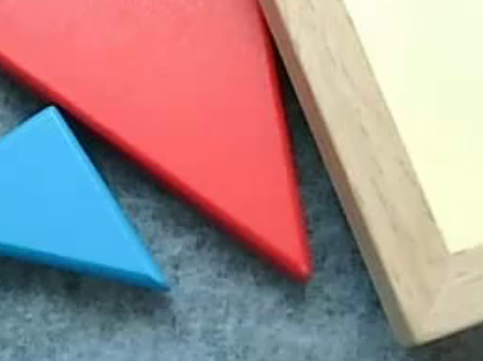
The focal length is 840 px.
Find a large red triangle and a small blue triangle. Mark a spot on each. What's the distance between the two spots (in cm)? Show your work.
Large red triangle: pixel (130, 25), depth ≈ 13.3 cm
Small blue triangle: pixel (34, 204), depth ≈ 13.1 cm
Difference in the image plane ≈ 3.2 cm
Depth difference = 13.3 − 13.1 = 0.2 cm
Straight-line distance = √(difference in the image plane² + depth difference²) = √(3.2² + 0.2²) = 3.2 cm
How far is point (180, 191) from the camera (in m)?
0.130
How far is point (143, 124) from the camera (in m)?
0.131
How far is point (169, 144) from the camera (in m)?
0.131
